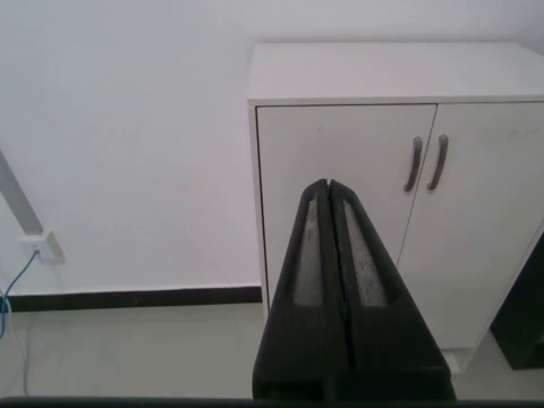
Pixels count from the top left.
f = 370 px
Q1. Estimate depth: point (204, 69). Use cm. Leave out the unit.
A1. 61

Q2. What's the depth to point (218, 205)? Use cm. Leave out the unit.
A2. 78

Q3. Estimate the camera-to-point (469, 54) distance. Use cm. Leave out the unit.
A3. 52

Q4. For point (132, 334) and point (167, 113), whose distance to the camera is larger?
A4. point (132, 334)

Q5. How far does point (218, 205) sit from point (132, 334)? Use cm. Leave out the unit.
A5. 40

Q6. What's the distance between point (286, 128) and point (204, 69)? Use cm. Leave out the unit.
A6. 27

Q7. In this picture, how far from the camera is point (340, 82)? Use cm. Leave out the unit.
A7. 43

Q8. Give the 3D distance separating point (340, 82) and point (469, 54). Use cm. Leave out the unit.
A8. 24

